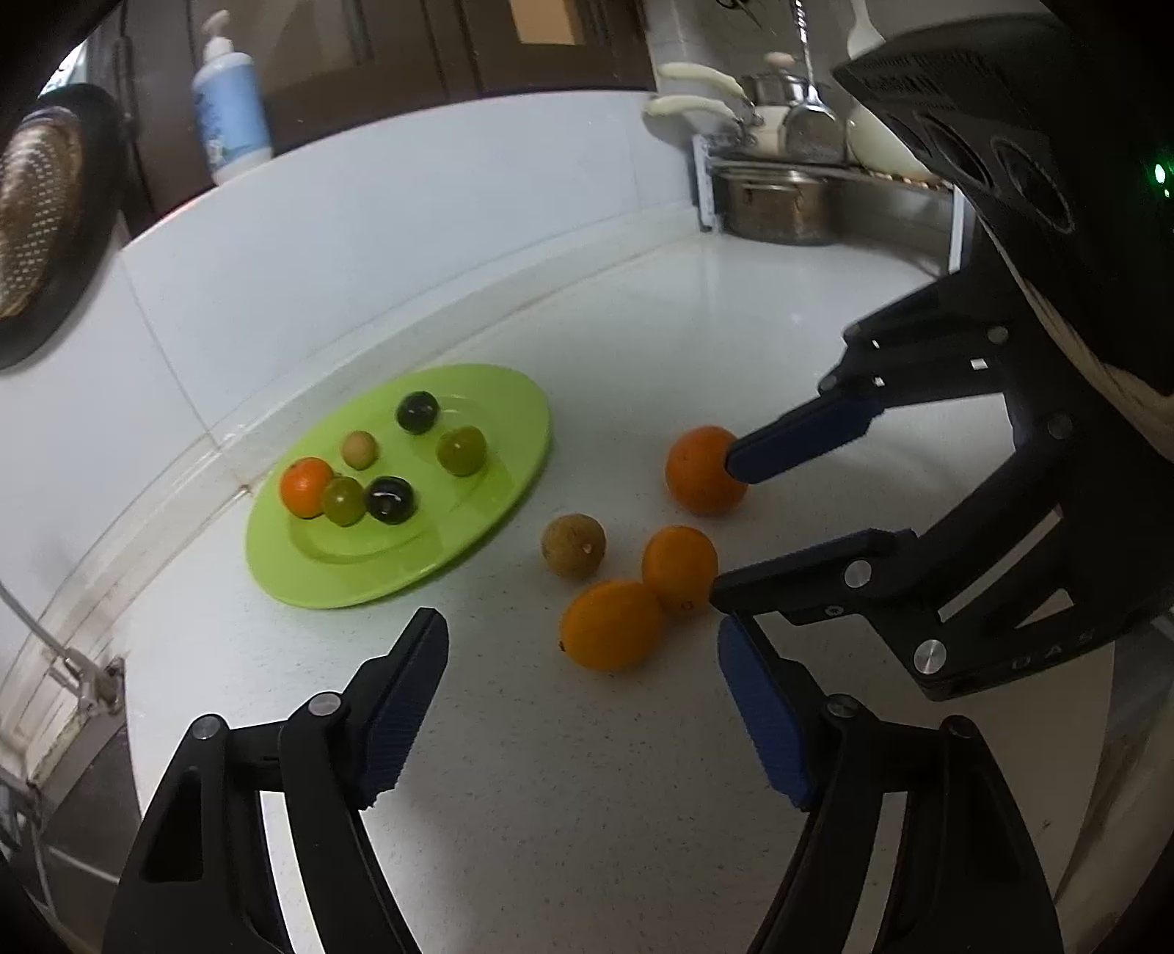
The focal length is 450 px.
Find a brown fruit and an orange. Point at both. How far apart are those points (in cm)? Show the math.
Brown fruit: pixel (572, 541), depth ≈ 18.5 cm
Orange: pixel (679, 568), depth ≈ 16.2 cm
Difference in the image plane ≈ 4.0 cm
Depth difference = 18.5 − 16.2 = 2.3 cm
Distance = √(difference in the image plane² + depth difference²) = √(4.0² + 2.3²) = 4.6 cm
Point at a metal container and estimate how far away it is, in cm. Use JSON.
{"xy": [789, 207], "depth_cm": 48.5}
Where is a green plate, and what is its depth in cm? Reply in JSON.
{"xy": [315, 564], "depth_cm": 21.9}
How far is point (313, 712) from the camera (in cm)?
6.7
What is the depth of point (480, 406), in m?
0.303
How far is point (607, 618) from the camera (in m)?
0.152
